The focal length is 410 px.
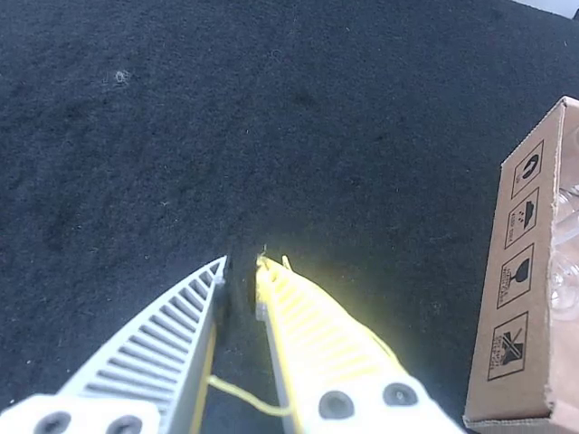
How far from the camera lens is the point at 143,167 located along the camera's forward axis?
0.870 feet

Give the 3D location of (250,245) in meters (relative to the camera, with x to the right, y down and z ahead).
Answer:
(-0.021, 0.014, 0.227)

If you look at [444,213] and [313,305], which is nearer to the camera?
[313,305]

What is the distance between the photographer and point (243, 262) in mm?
219

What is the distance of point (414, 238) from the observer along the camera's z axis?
9.16 inches

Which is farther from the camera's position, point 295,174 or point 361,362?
point 295,174

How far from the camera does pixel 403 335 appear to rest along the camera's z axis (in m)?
0.198

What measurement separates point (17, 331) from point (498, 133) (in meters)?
0.318

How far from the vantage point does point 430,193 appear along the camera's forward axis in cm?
25.4

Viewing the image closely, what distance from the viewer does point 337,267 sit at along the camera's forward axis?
0.727 ft

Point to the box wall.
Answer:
(525,272)

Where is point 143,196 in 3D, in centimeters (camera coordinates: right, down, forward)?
(-8.9, -1.5, 25.1)

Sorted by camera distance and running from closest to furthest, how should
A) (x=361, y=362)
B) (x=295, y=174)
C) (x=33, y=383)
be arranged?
(x=361, y=362), (x=33, y=383), (x=295, y=174)

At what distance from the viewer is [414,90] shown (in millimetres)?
322

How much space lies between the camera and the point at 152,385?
0.273 ft

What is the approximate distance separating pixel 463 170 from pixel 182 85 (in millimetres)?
209

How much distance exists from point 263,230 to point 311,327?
0.446 feet

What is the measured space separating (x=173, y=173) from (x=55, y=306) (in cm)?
10.2
